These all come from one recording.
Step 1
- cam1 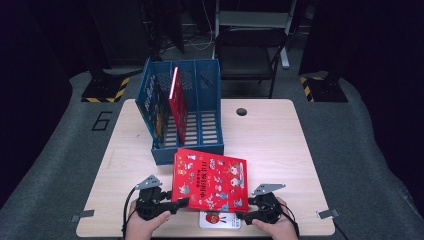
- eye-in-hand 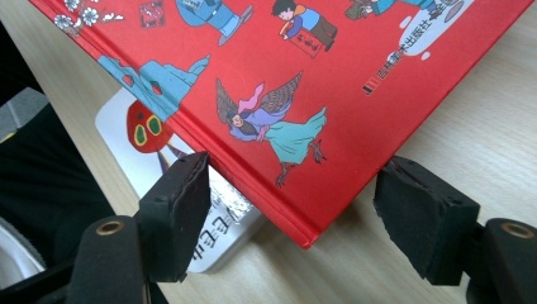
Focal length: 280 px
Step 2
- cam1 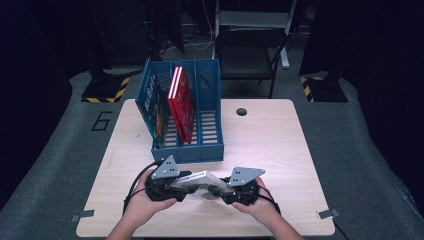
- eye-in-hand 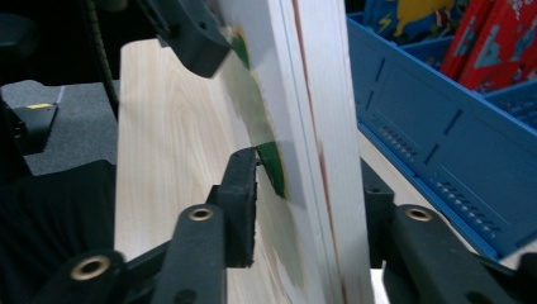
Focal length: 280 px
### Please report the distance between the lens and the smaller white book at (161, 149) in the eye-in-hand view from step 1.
5.8 in.

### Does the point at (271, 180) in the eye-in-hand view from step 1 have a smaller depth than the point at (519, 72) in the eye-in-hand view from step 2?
Yes.

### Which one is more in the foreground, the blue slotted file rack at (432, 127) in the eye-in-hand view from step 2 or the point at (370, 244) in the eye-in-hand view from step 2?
The point at (370, 244) in the eye-in-hand view from step 2.

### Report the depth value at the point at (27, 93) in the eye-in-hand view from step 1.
53.2 in.

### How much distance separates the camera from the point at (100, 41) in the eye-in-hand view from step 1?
4.8 in.

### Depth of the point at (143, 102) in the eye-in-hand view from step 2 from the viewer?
12.9 in.

